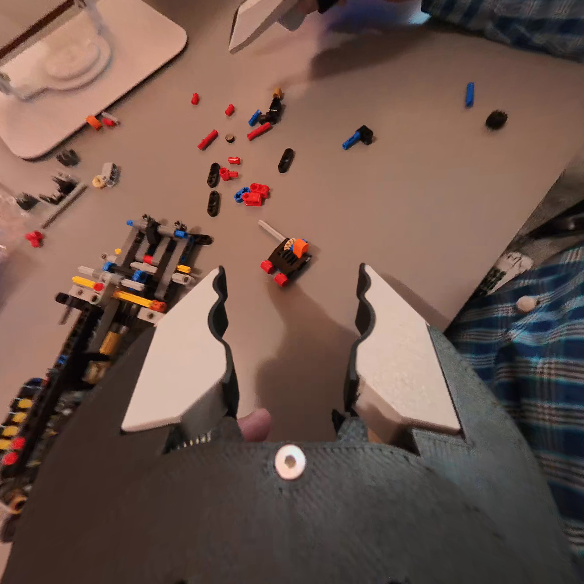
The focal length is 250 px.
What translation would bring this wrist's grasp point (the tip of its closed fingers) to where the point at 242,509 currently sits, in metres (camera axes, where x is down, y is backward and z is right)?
(0.054, 0.109, -0.009)

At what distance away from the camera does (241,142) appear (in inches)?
9.00

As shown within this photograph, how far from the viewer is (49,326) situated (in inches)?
7.76

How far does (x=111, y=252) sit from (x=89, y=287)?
0.04 metres

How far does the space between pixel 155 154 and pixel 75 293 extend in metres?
0.15

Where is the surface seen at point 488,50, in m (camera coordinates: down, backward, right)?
(-0.222, -0.225, 0.180)

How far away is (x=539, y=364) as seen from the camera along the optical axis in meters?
0.12

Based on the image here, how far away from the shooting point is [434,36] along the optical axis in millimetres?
237

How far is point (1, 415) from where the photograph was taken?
18.1 cm

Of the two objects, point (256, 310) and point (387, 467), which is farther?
point (256, 310)

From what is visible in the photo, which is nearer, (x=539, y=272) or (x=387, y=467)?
(x=387, y=467)

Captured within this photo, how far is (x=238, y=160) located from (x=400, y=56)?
18.7cm

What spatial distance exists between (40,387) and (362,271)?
0.685ft

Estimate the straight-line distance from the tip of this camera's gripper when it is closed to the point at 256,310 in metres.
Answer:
0.05

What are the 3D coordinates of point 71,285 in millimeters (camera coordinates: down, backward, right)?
(-6, -206, -185)

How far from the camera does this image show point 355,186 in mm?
202

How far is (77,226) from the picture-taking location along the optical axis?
22.2 cm

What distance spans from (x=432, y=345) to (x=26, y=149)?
15.62 inches

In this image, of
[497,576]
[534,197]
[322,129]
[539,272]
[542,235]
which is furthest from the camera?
[322,129]

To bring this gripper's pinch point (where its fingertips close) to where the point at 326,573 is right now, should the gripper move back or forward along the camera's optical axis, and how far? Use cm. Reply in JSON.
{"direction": "back", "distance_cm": 11.5}

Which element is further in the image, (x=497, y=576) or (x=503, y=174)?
(x=503, y=174)

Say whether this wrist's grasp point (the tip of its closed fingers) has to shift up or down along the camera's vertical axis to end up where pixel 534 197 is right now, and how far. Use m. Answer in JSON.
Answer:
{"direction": "up", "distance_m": 0.055}

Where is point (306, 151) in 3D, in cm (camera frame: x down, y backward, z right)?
(-12.4, -21.7, 1.3)

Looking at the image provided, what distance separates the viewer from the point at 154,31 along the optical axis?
0.927 ft

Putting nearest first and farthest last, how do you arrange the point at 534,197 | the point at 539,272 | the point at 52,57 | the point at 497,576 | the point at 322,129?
1. the point at 497,576
2. the point at 539,272
3. the point at 534,197
4. the point at 322,129
5. the point at 52,57

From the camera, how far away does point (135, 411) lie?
0.204 ft

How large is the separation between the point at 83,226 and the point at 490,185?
34.3cm
